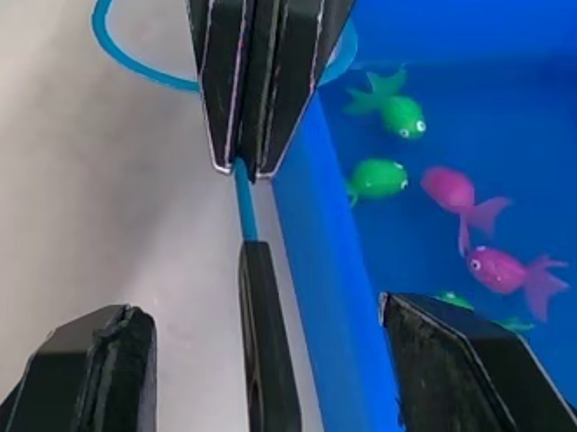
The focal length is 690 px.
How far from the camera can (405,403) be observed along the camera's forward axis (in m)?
0.094

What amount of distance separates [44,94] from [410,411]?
0.853 feet

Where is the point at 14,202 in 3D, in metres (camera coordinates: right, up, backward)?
(-0.114, 0.006, -0.277)

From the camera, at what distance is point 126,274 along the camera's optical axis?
270mm

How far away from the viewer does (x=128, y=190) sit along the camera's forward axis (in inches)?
11.32

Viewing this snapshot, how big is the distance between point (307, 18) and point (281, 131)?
0.020 m

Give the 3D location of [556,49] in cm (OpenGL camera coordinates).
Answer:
(12.0, 7.4, -32.5)

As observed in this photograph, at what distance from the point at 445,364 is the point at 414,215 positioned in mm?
212

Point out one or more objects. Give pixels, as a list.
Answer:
- net (244, 204)

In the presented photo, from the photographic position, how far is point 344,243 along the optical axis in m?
0.209

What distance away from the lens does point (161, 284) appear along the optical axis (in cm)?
27.0

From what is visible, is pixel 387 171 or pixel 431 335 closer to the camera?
pixel 431 335

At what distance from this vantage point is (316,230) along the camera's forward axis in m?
0.224

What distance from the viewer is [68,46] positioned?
31.9 cm

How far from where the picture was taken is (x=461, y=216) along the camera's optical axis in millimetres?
289

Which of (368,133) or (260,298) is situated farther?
(368,133)

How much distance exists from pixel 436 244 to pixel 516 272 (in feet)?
0.108
